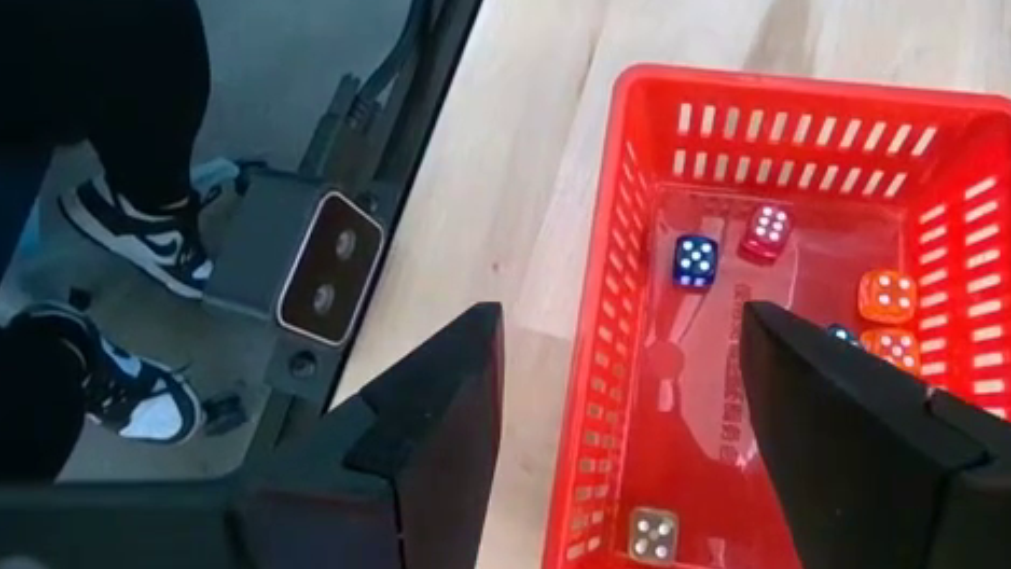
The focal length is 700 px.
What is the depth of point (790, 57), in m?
0.266
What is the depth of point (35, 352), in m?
0.737
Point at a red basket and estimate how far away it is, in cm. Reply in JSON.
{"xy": [893, 167], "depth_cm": 22.1}
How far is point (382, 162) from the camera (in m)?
0.266
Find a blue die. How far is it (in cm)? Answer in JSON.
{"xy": [697, 248], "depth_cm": 22.7}
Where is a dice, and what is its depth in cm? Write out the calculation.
Location: (884, 285)
Edge pixels: (887, 270), (887, 324)
Apparent span = 324 - 270 = 54 px
Physical span ≈ 1.7 cm
Distance from the camera = focal length · physical span / apparent span = 700 · 1.7 / 54 = 22.0 cm
